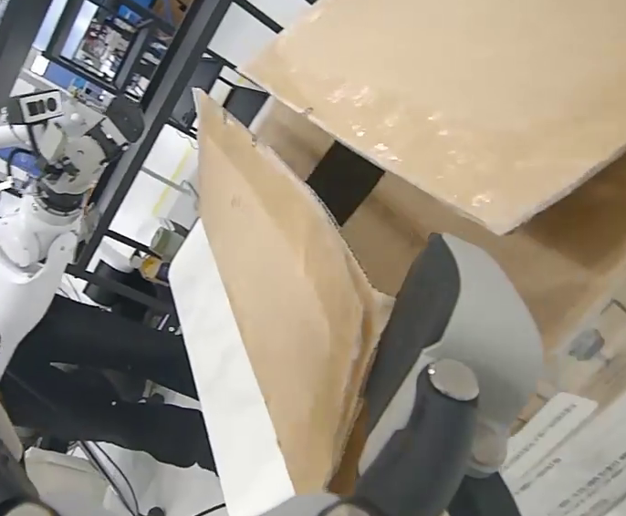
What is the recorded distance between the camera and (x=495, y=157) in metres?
0.15

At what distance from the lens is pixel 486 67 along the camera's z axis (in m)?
0.19

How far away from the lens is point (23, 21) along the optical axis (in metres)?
0.70

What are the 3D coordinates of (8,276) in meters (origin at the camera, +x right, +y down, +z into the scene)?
(-0.414, 0.034, 0.536)

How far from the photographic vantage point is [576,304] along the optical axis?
0.497ft

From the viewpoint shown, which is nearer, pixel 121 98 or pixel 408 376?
pixel 408 376

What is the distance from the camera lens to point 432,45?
223mm

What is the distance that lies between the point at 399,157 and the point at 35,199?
18.98 inches

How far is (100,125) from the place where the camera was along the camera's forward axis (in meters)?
0.47

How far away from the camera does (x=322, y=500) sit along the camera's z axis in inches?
2.72

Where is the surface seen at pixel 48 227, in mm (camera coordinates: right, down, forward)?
(-344, -32, 519)

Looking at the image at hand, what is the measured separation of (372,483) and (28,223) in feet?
1.90

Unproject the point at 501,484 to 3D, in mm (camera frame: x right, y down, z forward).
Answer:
(33, 41, 91)

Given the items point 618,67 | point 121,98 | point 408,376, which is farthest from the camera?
point 121,98

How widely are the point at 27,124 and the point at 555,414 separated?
21.79 inches

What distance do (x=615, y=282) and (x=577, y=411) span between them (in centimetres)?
6.4

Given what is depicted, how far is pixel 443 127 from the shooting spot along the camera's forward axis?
0.18m

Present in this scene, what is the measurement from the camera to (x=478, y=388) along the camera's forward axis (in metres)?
0.08

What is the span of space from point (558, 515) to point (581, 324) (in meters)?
0.14

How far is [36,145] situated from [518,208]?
52.5cm

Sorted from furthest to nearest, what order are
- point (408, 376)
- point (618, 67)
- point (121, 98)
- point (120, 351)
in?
point (120, 351) > point (121, 98) > point (618, 67) > point (408, 376)

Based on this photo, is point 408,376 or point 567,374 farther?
point 567,374
